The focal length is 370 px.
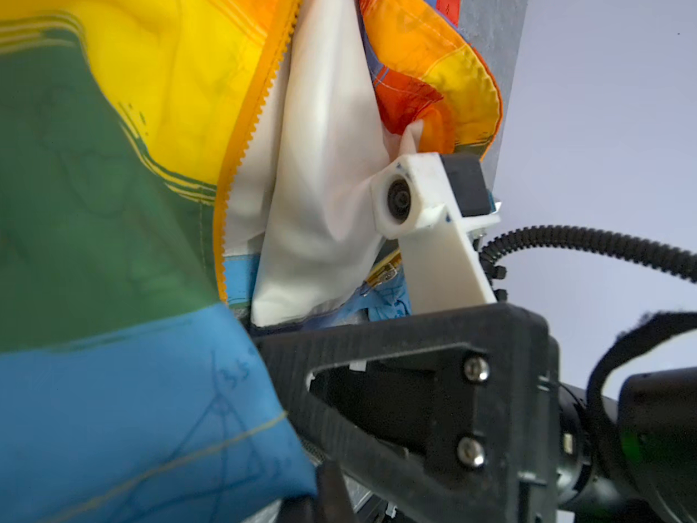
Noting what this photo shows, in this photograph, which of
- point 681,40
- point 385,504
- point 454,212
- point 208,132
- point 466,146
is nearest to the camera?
point 208,132

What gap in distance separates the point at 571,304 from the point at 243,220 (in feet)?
1.990

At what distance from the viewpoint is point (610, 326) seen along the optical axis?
1.989 ft

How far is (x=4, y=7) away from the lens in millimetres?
75

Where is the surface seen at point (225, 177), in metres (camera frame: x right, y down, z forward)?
(-0.049, -0.031, 0.145)

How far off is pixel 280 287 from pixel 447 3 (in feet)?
0.926

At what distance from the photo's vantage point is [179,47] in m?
0.115

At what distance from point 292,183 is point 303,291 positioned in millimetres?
50

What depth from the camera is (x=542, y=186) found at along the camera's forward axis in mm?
628

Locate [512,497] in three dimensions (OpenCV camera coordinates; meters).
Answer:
(0.044, 0.061, 0.108)

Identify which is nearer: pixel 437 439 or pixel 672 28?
pixel 437 439

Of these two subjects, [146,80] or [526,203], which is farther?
[526,203]

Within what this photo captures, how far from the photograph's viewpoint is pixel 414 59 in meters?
0.217

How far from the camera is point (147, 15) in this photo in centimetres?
10.3

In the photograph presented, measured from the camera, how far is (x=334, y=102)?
0.161 m

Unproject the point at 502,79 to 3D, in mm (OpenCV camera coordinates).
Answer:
(212, -239, 564)

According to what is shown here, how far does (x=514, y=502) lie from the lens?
0.108 m

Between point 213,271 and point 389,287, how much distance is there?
15.4cm

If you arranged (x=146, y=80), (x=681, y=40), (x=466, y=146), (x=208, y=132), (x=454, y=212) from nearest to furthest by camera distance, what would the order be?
1. (x=146, y=80)
2. (x=208, y=132)
3. (x=454, y=212)
4. (x=466, y=146)
5. (x=681, y=40)

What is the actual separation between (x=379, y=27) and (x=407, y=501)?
7.89 inches

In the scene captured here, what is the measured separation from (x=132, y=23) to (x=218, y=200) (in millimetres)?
61

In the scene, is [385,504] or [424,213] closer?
[424,213]

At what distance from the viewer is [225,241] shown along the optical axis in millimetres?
157
